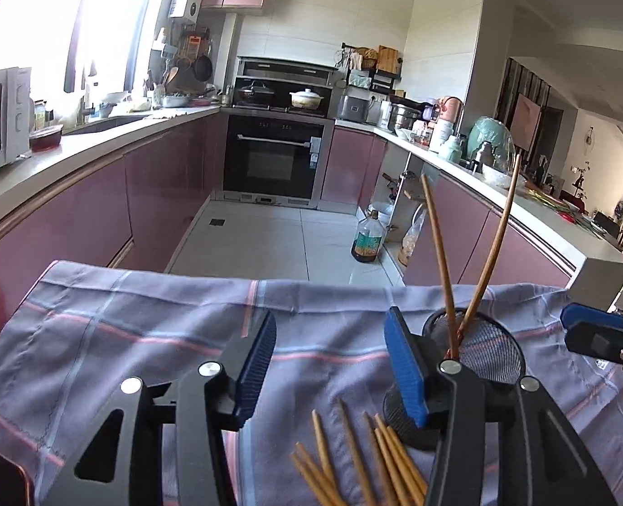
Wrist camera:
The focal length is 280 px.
Taking depth into account, what's the distance between the purple plaid cloth at <124, 327> and the oil bottle at <366, 241>? Answer: 1.59 metres
Tell me which of point <482, 368> and the oil bottle at <366, 241> is more distant from the lens. Answer: The oil bottle at <366, 241>
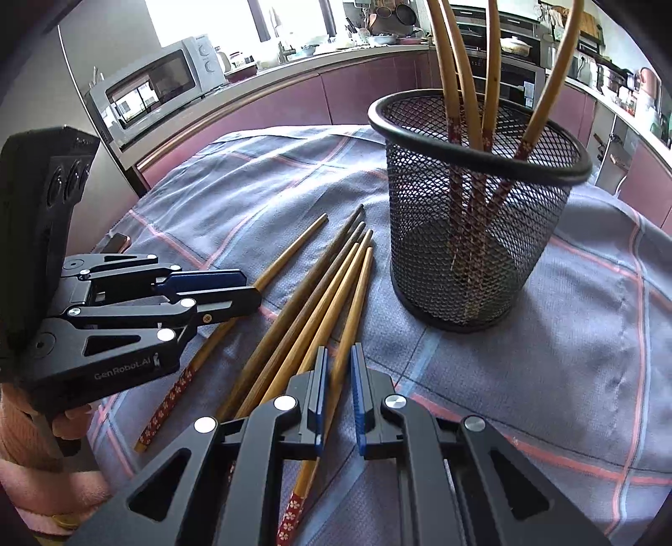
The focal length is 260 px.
Taking depth into account, what's the distance between point <434, 444> and point <333, 315>? Answer: 0.09 metres
Tell me which of the checked cloth at <546, 357> and point <219, 363> is more distant from the lens. Answer: Point <219, 363>
